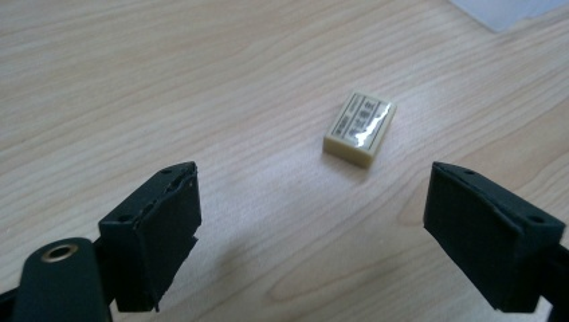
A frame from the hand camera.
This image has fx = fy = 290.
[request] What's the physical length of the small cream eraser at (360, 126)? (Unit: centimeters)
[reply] 3.2 centimetres
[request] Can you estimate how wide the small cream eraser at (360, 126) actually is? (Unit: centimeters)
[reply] 2.2 centimetres
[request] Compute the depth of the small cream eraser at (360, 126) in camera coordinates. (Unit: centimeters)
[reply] 12.8 centimetres
